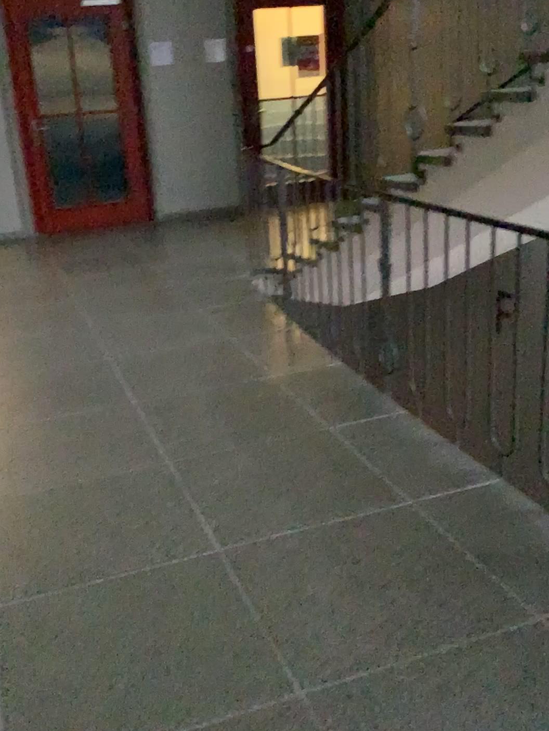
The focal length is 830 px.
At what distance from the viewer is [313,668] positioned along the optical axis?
2111 mm

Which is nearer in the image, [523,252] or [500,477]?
[523,252]

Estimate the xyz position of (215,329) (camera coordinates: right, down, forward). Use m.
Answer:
(-0.34, -0.21, 4.74)

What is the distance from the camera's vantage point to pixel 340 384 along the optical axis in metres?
3.87

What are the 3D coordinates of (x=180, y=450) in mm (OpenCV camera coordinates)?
(-375, 339, 3323)

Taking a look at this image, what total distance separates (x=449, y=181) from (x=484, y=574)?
7.75 feet

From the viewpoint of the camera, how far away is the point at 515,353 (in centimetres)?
278

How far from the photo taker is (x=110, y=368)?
423 cm

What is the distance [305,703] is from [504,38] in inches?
114

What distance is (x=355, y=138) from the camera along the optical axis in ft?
15.6

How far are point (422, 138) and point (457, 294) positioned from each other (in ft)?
4.89

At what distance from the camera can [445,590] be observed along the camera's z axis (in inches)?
94.0

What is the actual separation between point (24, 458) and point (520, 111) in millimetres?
2576

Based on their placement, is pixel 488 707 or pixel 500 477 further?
pixel 500 477

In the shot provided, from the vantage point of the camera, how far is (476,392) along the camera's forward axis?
301 cm

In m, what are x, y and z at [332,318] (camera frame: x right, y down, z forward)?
(0.29, -0.23, 4.05)

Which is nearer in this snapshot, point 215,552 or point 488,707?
point 488,707

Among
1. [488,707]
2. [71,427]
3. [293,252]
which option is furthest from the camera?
[293,252]

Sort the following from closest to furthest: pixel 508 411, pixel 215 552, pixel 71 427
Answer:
pixel 215 552
pixel 508 411
pixel 71 427

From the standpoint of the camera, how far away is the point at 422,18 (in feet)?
13.3

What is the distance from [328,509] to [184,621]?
0.72 meters

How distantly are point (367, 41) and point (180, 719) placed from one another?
3748mm

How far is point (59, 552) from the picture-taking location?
2.66 m
